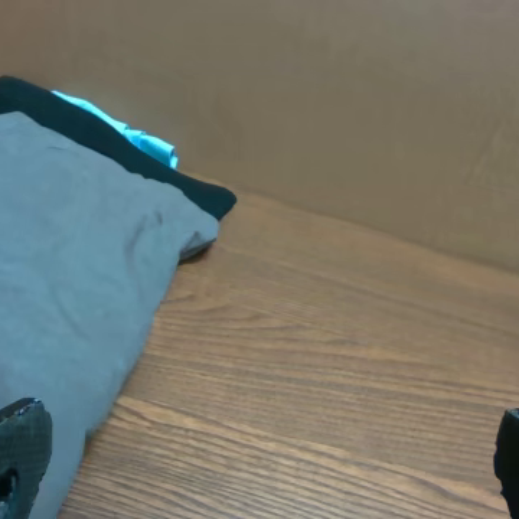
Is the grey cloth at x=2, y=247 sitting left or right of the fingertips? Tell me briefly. To line up with the grey cloth at x=2, y=247, the gripper must shift left.
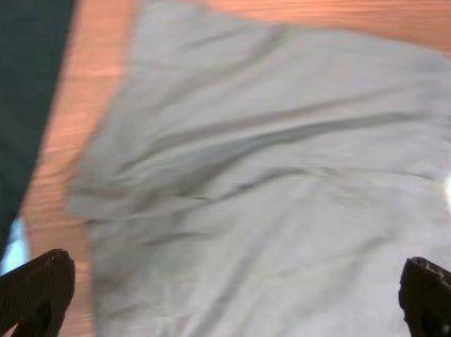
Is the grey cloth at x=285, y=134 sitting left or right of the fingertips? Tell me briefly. To line up with the grey cloth at x=285, y=134, the gripper must shift right.
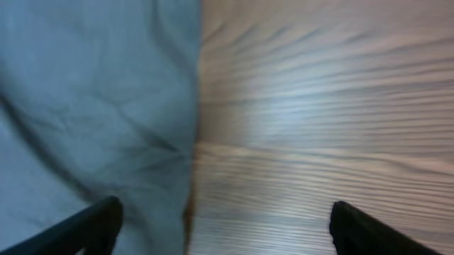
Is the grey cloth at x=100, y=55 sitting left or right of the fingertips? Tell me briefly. To line up with the grey cloth at x=100, y=55, the gripper must shift left.
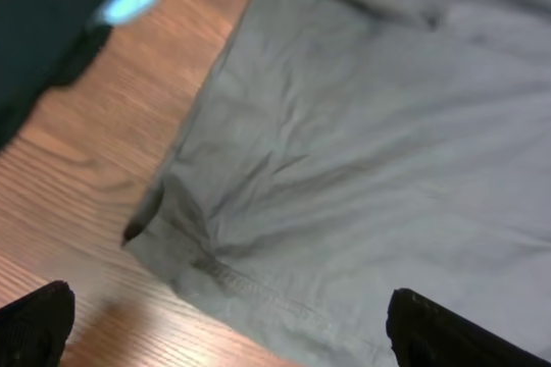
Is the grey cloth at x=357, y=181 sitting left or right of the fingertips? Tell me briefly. To line up with the grey cloth at x=357, y=181, the gripper must shift right.
